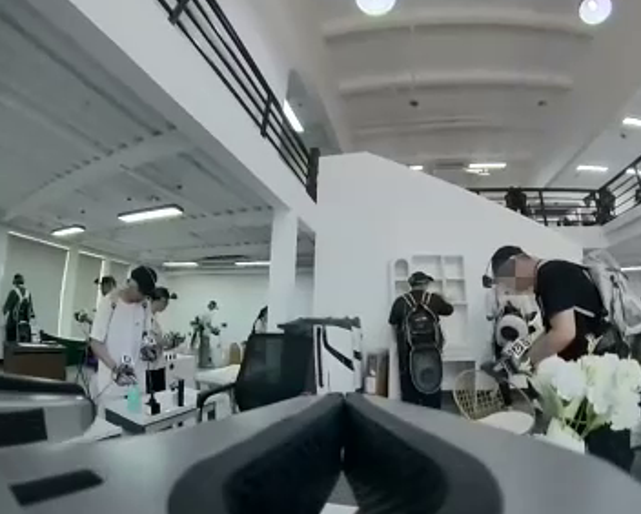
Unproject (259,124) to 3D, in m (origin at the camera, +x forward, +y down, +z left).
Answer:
(3.094, -1.573, 0.742)

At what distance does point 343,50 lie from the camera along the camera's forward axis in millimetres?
5276

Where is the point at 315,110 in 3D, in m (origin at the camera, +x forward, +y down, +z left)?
(5.351, -3.051, 0.127)

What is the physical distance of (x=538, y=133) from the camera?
657.1cm

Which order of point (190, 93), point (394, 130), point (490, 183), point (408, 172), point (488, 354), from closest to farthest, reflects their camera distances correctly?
point (190, 93) → point (488, 354) → point (408, 172) → point (394, 130) → point (490, 183)

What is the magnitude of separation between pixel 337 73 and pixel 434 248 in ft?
16.421

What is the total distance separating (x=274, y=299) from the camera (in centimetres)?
335.3

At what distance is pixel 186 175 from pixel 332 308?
2.707m

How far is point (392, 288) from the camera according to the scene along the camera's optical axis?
12.229 feet

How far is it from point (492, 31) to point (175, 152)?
21.056 feet

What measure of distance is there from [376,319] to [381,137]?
247.31 inches

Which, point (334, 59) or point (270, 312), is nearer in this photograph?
point (270, 312)

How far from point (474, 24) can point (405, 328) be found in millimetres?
6097

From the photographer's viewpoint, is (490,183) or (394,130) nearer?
(394,130)

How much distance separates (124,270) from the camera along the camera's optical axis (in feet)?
23.937

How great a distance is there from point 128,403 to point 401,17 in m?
6.890

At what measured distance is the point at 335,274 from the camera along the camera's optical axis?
13.662 ft

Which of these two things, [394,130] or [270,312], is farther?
[394,130]

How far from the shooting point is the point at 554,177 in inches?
266.81

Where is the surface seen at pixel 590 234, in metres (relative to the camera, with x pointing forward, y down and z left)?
(4.476, -0.534, -5.952)

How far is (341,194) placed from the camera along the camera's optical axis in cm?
445.4

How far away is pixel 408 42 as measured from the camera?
4888 mm

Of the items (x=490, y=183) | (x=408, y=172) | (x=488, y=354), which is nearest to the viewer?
(x=488, y=354)
